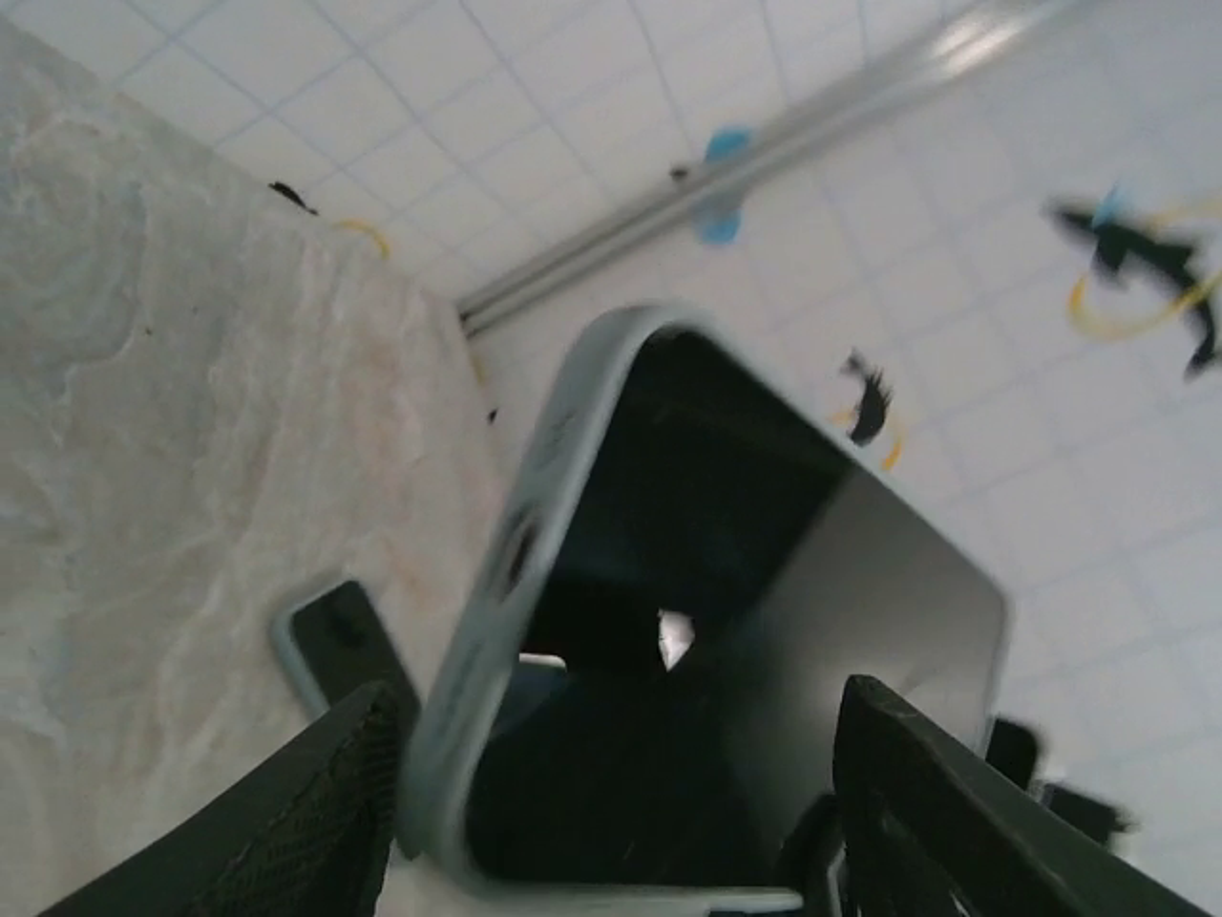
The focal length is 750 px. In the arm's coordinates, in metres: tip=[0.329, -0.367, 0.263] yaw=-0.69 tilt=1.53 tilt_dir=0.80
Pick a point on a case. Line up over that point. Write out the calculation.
Case: at (631, 574)
Spot straight below the gripper: (619, 719)
Offset right in the picture ≈ -0.016 m
Offset up in the picture ≈ 0.005 m
Picture right, in the arm's axes = (cos(yaw), sin(yaw)) = (cos(-0.69), sin(-0.69)) = (0.771, -0.637)
Picture up, in the arm's axes = (-sin(yaw), cos(yaw)) = (0.637, 0.771)
Move = offset right * picture right + offset up * picture up = -0.016 * (0.771, -0.637) + 0.005 * (0.637, 0.771) = (-0.009, 0.014) m
New position = tip + move = (0.329, -0.367) + (-0.009, 0.014) = (0.320, -0.353) m
Distance to move = sqrt((-0.009)^2 + 0.014^2) = 0.017 m
Already lined up (within 0.02 m)? 0.017 < 0.02, so yes
